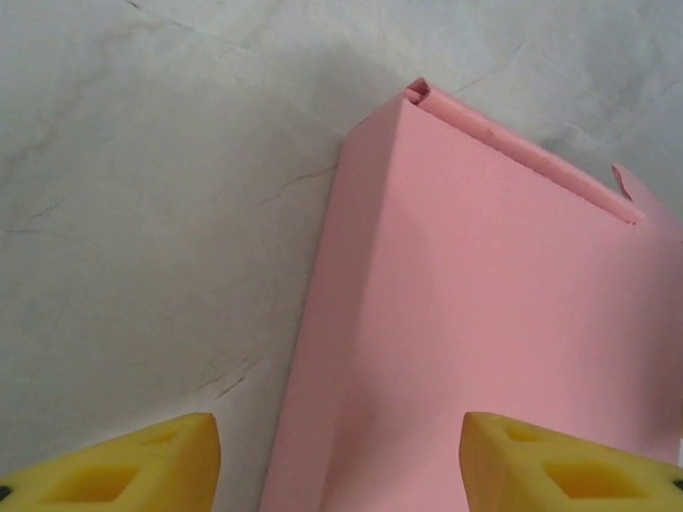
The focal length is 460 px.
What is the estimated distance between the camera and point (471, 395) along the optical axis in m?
0.121

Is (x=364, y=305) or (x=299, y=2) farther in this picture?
(x=299, y=2)

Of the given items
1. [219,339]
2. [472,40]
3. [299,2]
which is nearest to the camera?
[219,339]

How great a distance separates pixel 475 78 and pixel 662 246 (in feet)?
0.315

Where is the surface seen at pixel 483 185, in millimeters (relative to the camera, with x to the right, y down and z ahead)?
(40, -20, 130)

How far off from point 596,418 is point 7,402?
0.166 m

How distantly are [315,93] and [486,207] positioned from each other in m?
0.067

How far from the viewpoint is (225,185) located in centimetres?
13.4

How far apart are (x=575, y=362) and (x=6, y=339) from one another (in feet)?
0.515

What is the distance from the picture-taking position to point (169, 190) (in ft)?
0.415

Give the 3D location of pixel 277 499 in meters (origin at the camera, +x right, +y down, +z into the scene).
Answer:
(-0.017, 0.065, 0.119)

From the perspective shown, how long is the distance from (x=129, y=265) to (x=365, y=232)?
0.206ft

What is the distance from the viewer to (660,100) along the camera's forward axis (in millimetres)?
252

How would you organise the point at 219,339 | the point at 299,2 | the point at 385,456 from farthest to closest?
the point at 299,2 > the point at 219,339 > the point at 385,456

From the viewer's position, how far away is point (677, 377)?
0.169 m

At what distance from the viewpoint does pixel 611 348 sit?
0.495 ft

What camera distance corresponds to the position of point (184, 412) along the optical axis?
4.83 inches

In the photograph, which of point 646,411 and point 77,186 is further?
point 646,411

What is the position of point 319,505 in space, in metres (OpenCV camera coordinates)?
(-0.005, 0.055, 0.099)

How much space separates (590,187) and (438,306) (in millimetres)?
73

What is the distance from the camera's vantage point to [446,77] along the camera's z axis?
0.179 m

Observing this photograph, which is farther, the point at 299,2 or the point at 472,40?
the point at 472,40

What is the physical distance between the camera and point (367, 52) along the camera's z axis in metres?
0.162
